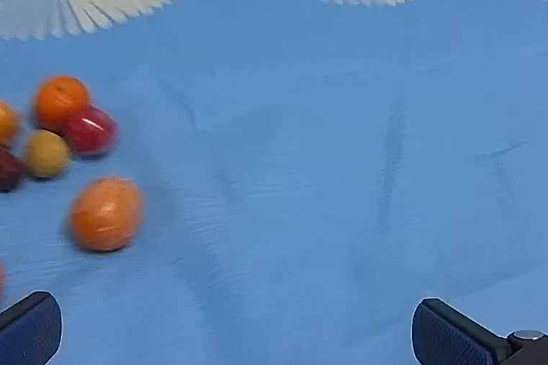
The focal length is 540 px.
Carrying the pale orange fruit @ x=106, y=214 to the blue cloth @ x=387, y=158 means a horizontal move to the right in the frame.
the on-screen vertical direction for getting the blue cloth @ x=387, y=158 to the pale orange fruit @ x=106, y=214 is down
